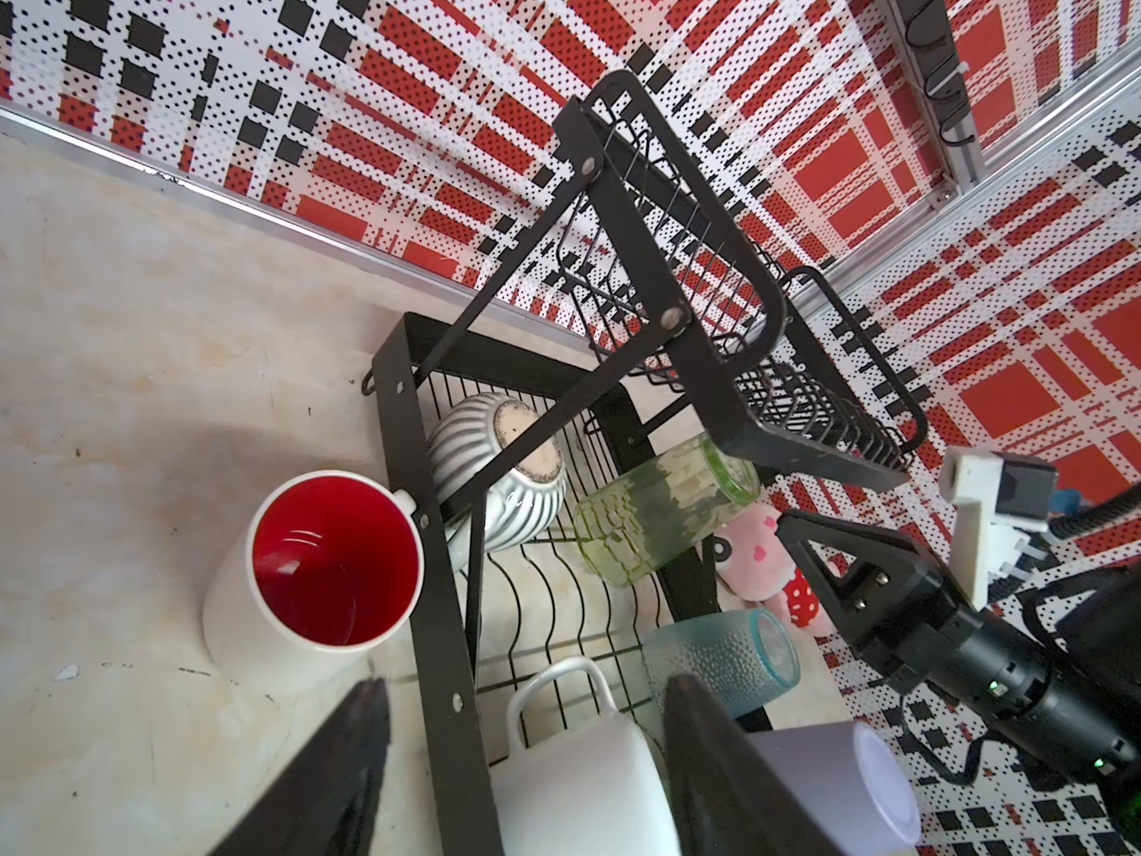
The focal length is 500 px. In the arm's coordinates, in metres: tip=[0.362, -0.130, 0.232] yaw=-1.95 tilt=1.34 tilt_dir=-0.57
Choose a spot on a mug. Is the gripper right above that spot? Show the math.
Mug: at (315, 587)
Where the gripper would land: (213, 855)
Offset right in the image ~ 0.006 m
Offset up in the image ~ 0.113 m
Image right, in the arm's axes = (cos(yaw), sin(yaw)) = (cos(-1.95), sin(-1.95)) = (-0.370, -0.929)
Image up, in the arm's axes = (-sin(yaw), cos(yaw)) = (0.929, -0.370)
Move = offset right * image right + offset up * image up = 0.006 * (-0.370, -0.929) + 0.113 * (0.929, -0.370) = (0.103, -0.047) m
New position = tip + move = (0.362, -0.130) + (0.103, -0.047) = (0.465, -0.177) m
Length of the move = sqrt(0.103**2 + (-0.047)**2) = 0.113 m
Lined up (within 0.02 m)? 0.113 >= 0.02, so no
